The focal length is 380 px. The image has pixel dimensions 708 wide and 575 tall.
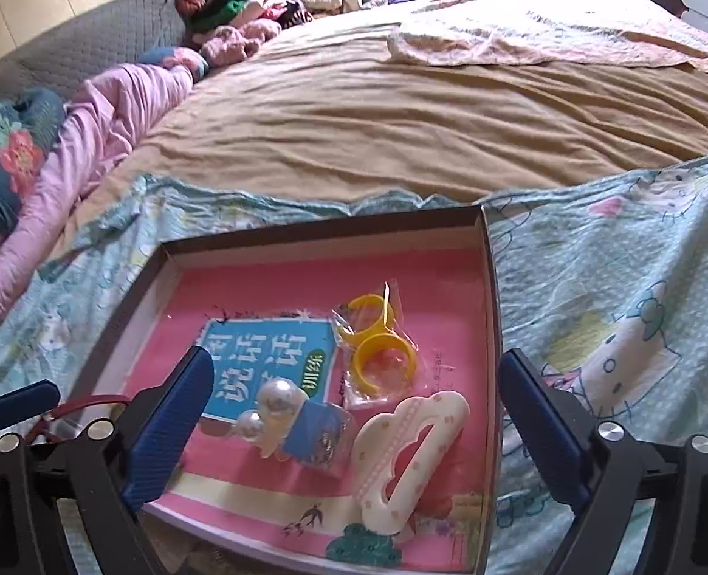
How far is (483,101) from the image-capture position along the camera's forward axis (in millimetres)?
415

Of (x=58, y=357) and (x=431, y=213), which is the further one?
(x=58, y=357)

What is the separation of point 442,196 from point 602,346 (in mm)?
191

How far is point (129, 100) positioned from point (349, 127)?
72.8 cm

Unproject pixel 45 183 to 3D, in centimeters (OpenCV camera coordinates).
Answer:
(-62.6, -19.0, 53.9)

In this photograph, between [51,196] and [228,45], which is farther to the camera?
[228,45]

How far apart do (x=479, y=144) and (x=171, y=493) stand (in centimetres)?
41.6

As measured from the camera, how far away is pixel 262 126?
1.924 feet

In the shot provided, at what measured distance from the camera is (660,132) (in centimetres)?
27.8

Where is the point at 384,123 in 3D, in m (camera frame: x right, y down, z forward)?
(0.040, -0.213, 0.453)

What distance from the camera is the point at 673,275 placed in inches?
6.63

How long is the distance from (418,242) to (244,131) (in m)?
0.468

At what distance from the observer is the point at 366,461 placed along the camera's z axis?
0.161m

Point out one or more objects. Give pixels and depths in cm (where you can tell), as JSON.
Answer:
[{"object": "shallow dark box", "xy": [493, 338]}, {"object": "small blue box", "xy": [319, 433], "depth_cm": 16.3}, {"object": "white cloud hair clip", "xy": [408, 451], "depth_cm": 16.3}]

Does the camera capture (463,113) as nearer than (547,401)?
No

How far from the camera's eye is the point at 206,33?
1.563 meters

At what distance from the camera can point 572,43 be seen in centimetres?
47.6

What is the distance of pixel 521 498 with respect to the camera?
150mm
